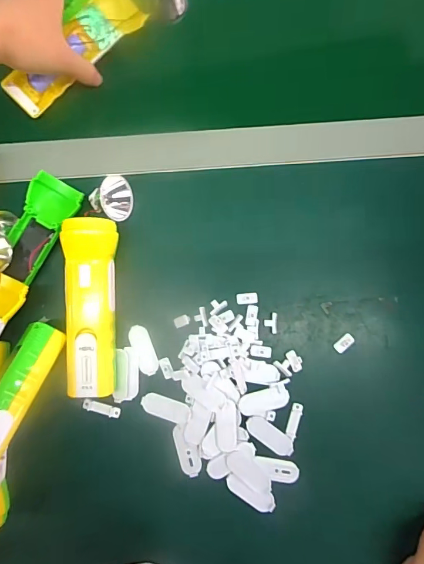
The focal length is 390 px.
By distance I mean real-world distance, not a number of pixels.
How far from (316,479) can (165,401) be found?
20.5 centimetres

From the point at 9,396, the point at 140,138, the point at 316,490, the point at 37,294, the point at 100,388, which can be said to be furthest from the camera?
the point at 140,138

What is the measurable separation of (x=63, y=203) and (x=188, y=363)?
8.07 inches

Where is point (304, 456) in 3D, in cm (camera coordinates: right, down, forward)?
(10.7, 20.1, 45.0)

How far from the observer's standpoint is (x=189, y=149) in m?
0.556

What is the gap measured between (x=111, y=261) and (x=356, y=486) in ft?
1.152

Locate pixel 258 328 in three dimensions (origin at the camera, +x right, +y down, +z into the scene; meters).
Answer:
(0.046, 0.045, 0.383)

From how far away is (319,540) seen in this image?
426 millimetres

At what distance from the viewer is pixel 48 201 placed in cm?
39.0

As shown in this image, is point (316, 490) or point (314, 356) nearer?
point (314, 356)

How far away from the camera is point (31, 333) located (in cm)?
34.6

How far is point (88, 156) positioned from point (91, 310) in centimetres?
23.5

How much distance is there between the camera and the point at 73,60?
37.3cm

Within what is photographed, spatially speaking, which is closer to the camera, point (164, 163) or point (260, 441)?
point (260, 441)

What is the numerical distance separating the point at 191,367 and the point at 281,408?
0.096m

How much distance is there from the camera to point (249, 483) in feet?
1.213

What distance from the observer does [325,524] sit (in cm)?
42.7

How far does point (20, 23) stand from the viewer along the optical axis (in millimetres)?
327

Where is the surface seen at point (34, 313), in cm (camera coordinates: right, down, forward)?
(-17.8, 3.2, 39.1)

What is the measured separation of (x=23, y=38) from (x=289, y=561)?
1.903 ft

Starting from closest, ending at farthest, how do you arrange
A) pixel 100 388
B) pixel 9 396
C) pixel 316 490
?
pixel 9 396, pixel 100 388, pixel 316 490

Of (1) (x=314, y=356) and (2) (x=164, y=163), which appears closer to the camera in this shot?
(1) (x=314, y=356)

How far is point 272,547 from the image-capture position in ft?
1.450
